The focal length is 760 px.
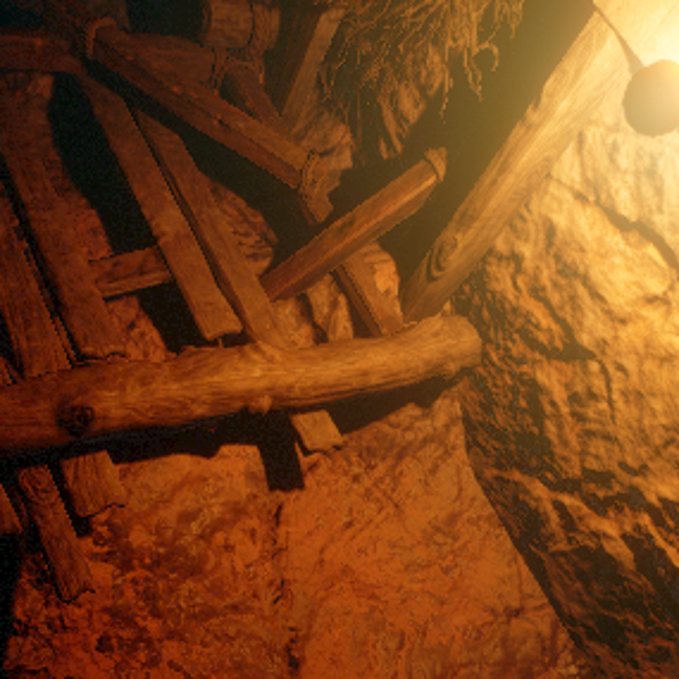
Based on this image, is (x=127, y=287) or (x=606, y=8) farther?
(x=127, y=287)

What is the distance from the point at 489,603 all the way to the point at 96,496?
255 centimetres

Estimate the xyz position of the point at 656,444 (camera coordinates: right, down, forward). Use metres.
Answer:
(1.66, 0.57, 3.99)

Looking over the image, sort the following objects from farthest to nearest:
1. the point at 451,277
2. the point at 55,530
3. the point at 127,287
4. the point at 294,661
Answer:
the point at 451,277, the point at 127,287, the point at 294,661, the point at 55,530

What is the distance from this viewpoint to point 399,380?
4530 millimetres

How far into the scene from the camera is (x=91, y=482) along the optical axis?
3468 millimetres

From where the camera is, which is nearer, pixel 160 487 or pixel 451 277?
pixel 160 487

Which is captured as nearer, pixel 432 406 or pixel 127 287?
pixel 127 287

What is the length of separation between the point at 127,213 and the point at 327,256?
134 cm

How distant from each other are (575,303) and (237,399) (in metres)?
1.94

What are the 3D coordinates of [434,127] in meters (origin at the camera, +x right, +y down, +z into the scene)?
(0.59, -1.26, 5.17)

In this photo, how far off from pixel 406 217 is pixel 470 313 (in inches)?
27.7

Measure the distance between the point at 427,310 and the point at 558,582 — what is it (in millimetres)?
1903

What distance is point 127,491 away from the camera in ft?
12.2

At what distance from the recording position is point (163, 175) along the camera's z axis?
16.7ft

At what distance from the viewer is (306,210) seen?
5201 millimetres

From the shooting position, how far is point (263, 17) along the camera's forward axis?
5580 mm

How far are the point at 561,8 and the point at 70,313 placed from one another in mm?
2816

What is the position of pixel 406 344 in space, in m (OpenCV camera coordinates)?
(0.39, 0.06, 4.61)

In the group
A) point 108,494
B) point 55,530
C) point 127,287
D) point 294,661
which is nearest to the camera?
point 55,530

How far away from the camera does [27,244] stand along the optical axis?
185 inches

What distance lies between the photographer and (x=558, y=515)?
458 cm

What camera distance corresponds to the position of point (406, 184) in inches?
188
